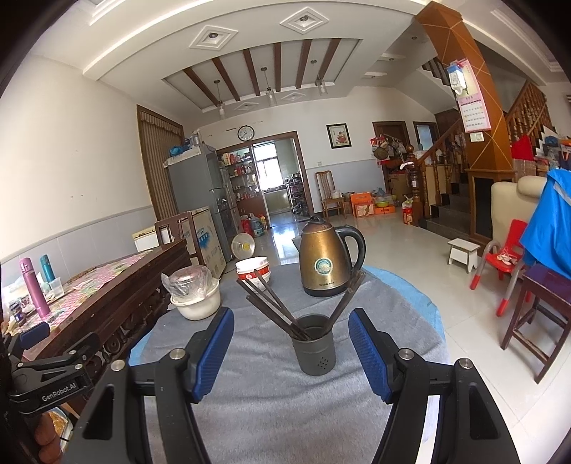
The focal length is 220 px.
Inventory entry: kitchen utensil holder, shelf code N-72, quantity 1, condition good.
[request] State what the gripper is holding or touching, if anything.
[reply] Nothing; the fingers are empty.
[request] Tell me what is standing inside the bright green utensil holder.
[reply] The utensil holder is dark grey, not bright green, and it has long dark utensils in it.
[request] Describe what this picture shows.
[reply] Black gripper fingers with blue tips reach into a bright, high-ceilinged home interior, where a kettle, a dark pot of long utensils and some pale containers stand on a grey surface.
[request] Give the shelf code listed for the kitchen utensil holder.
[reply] The shelf code is N-72.
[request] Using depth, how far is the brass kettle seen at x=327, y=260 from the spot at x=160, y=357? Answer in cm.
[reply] 56 cm
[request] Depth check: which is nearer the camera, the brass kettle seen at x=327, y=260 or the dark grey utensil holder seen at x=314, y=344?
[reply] The dark grey utensil holder
